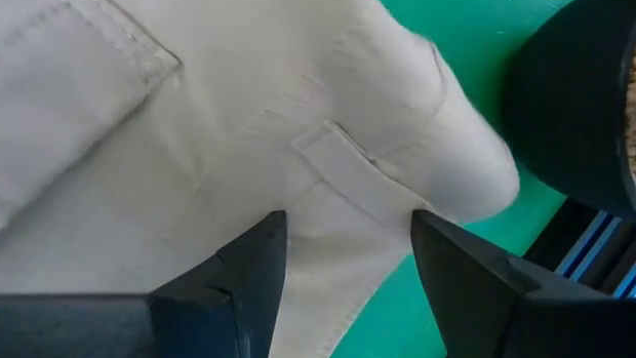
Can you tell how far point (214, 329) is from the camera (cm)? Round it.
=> 5 cm
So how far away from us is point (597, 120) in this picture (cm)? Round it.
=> 11 cm
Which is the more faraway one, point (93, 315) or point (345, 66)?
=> point (345, 66)
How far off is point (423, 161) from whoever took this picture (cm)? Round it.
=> 12 cm
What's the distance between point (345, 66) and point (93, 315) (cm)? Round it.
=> 9 cm
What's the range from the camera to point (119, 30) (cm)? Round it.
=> 9 cm
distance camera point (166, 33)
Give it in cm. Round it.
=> 10 cm
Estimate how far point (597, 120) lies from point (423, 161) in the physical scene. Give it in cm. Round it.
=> 6 cm
